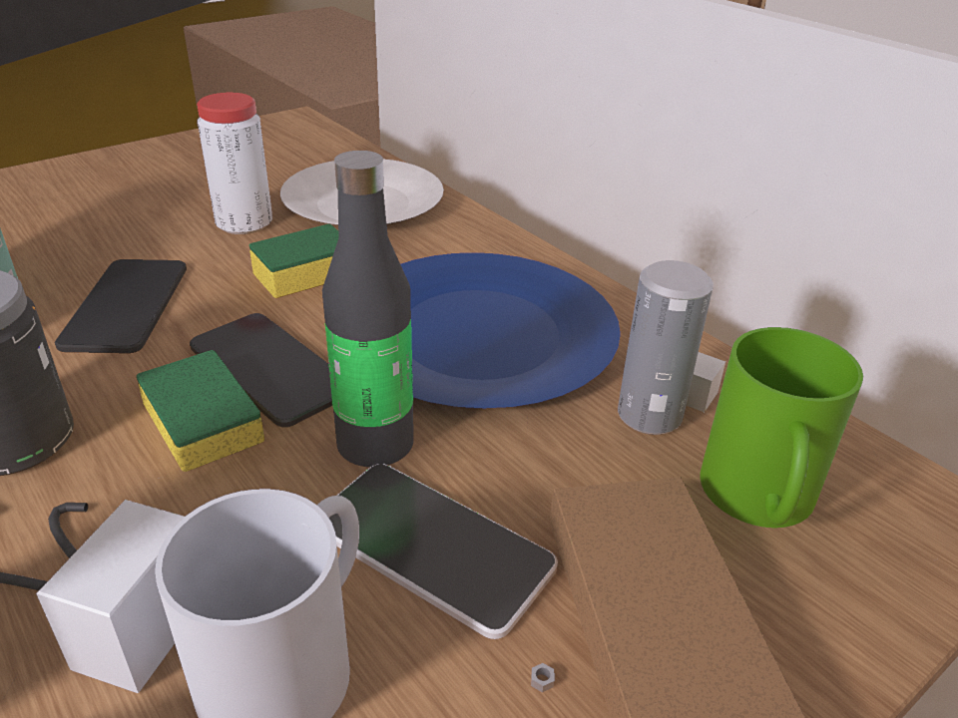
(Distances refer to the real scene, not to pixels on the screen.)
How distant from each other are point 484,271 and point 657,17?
32.9 centimetres

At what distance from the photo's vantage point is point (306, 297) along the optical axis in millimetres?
808

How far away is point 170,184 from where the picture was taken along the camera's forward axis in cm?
101.3

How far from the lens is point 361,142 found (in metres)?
1.149

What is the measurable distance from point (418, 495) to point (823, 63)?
0.533m

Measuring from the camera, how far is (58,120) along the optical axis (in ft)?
10.432

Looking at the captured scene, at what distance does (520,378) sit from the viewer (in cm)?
69.9

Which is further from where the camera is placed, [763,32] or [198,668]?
[763,32]

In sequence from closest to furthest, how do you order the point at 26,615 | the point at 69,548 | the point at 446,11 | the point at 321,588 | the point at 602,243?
the point at 321,588 < the point at 26,615 < the point at 69,548 < the point at 602,243 < the point at 446,11

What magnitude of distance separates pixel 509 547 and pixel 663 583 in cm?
10.5

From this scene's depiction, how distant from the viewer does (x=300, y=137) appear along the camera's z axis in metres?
1.158

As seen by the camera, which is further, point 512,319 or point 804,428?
point 512,319

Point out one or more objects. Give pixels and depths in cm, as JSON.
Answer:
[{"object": "phone", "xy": [445, 550], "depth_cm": 54.0}, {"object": "bottle", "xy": [367, 322], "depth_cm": 53.9}]

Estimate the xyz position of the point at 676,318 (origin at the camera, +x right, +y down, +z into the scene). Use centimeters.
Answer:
(14.1, -2.9, 58.5)

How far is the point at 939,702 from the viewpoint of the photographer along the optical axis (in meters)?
0.882

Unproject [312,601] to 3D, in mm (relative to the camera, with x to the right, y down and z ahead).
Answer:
(-80, 116, 391)

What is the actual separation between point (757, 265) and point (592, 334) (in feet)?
0.798

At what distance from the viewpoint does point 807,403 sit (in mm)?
511
